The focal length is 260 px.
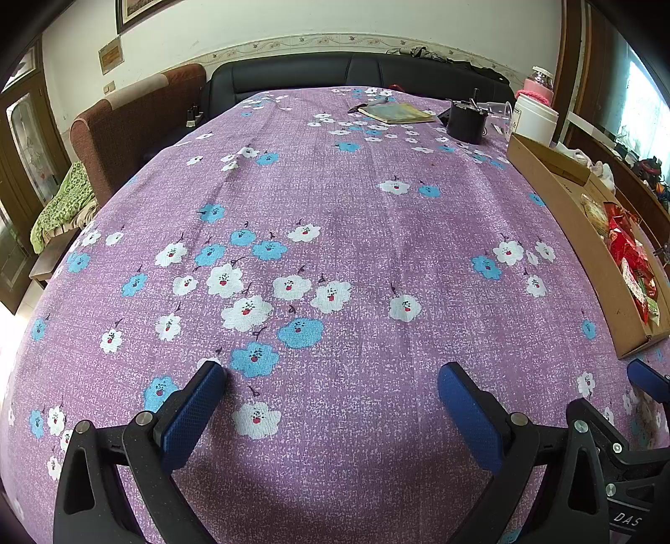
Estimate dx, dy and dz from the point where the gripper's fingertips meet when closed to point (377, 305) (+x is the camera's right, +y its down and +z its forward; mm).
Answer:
(24, -26, 4)

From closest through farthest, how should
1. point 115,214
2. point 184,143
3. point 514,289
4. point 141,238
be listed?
point 514,289 < point 141,238 < point 115,214 < point 184,143

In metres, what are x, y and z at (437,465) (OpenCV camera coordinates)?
(0.046, 0.076, 0.085)

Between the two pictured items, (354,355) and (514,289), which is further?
(514,289)

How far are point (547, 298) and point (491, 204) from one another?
0.336 feet

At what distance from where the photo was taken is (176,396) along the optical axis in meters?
0.075

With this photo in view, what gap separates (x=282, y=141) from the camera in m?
0.262

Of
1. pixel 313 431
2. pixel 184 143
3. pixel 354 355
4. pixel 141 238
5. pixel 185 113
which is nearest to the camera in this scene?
pixel 313 431

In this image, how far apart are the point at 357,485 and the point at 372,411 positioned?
0.034m

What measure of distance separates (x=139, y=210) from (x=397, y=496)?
29.4 cm

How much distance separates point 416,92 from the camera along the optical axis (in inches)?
39.60

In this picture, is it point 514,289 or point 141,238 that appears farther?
point 141,238

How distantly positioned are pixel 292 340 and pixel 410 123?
37.9 cm

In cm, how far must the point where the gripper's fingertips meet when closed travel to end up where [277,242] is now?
8.0

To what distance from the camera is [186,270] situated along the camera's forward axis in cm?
15.0

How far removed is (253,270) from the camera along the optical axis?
0.149 m

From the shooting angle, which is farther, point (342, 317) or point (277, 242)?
point (277, 242)

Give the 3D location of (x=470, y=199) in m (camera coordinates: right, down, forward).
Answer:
(0.125, -0.080, 0.197)

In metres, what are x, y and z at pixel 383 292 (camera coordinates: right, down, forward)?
(0.029, 0.002, 0.140)

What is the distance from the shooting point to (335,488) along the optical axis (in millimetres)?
82

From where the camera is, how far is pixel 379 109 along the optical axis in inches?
13.81

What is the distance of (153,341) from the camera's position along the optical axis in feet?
0.391

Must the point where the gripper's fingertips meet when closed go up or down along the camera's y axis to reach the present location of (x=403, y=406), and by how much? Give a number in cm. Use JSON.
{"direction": "down", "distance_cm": 1.8}

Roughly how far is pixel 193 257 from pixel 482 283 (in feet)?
0.627

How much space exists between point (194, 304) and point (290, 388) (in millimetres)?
75

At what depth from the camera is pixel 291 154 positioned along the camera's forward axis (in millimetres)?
239

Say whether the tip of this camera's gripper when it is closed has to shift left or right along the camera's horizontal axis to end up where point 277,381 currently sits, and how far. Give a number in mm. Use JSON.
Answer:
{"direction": "left", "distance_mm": 25}
